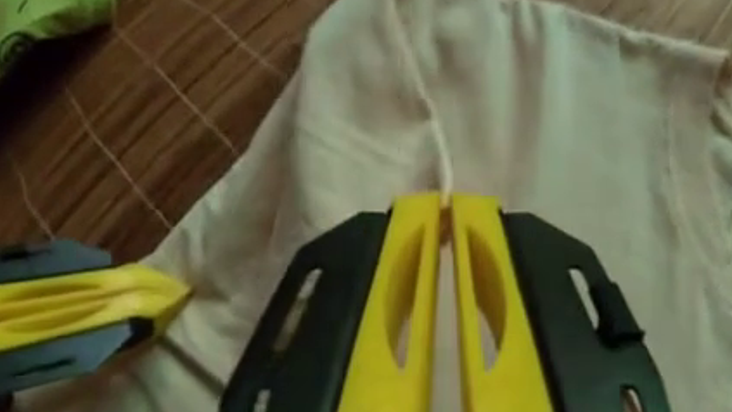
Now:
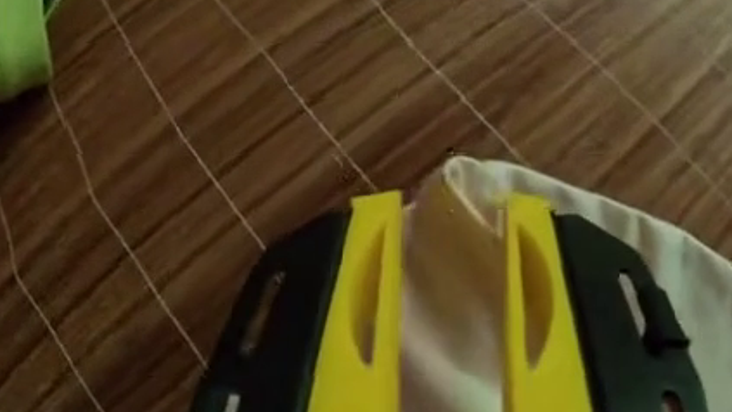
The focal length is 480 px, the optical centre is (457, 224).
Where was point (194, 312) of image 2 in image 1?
[229, 116]
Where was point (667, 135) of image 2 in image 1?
out of view
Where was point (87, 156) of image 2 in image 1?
[146, 51]
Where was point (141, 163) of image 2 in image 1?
[188, 44]
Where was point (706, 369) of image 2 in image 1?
[616, 88]
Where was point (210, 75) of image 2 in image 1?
out of view
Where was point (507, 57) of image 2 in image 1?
out of view
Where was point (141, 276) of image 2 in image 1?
[189, 105]
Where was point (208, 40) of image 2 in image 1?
out of view
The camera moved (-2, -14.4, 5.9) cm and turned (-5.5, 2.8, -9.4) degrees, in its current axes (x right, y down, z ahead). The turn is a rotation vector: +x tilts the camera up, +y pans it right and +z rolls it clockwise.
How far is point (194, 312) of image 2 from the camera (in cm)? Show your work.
In image 1: (229, 116)
Lens distortion: too large to triangulate
Depth by eye ≈ 18.1 cm
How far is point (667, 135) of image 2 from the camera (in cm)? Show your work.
In image 1: out of view, so can't triangulate
Depth by eye ≈ 21.1 cm
